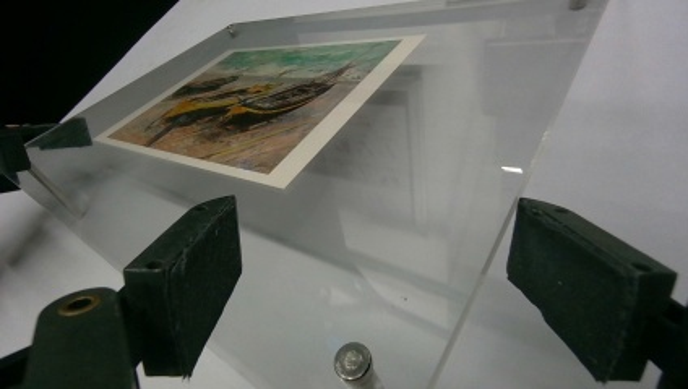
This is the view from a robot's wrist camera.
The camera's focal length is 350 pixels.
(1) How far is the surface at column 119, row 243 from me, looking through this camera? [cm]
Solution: roughly 25.1 cm
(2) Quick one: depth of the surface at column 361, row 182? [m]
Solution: roughly 0.187 m
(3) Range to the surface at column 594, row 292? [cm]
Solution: roughly 7.4 cm
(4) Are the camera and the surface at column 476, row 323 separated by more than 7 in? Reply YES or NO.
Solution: NO
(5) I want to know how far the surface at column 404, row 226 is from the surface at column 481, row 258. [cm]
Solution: roughly 3.8 cm
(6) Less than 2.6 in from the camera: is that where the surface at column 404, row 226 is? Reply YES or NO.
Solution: NO
